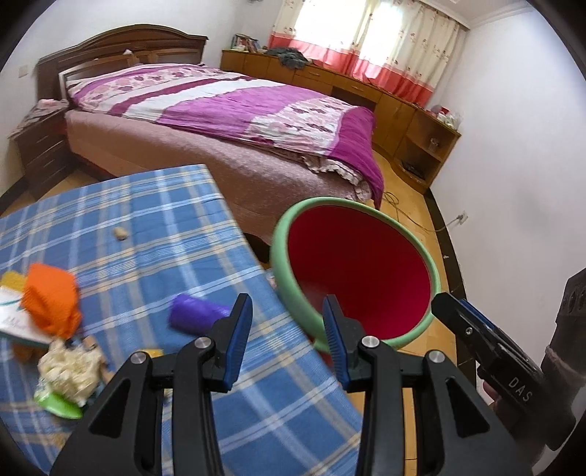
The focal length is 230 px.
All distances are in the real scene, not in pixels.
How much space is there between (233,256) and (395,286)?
11.01 inches

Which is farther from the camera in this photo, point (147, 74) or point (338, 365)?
point (147, 74)

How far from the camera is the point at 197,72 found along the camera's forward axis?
153.8cm

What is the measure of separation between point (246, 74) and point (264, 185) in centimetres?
284.4

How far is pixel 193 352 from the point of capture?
69 millimetres

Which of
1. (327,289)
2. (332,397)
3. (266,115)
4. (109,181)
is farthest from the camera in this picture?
(266,115)

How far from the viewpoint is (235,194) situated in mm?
712

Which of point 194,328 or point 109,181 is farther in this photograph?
point 109,181

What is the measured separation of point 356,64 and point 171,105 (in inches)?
105.25

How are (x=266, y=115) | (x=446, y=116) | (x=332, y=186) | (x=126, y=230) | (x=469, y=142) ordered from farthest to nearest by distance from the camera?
(x=446, y=116)
(x=469, y=142)
(x=266, y=115)
(x=332, y=186)
(x=126, y=230)

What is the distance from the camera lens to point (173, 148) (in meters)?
0.678

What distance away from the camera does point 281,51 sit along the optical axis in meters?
2.210

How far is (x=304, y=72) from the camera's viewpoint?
2287 mm

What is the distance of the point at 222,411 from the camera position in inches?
5.79

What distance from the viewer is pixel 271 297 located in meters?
0.243

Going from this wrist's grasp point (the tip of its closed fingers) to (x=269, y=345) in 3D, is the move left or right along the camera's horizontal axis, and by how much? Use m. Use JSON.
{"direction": "left", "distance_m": 0.020}

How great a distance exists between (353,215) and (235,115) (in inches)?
24.18

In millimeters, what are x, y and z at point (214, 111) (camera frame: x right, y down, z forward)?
(-292, -502, 728)

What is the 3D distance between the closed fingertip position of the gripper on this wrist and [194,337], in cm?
12.1

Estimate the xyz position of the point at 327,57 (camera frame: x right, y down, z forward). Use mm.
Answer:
(516, -2570, 2316)

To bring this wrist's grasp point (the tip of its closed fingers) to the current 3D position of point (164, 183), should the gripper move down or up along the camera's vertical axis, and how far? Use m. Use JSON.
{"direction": "up", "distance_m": 0.133}

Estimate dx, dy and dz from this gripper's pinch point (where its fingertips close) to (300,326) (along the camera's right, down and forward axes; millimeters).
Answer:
(11, 55, 98)

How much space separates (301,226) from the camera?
331 mm

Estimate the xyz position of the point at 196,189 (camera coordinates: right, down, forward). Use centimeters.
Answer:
(-15.3, -8.5, 33.8)

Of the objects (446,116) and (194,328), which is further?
(446,116)

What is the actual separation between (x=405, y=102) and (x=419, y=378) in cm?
289.0

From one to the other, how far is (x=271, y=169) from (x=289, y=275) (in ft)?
1.622
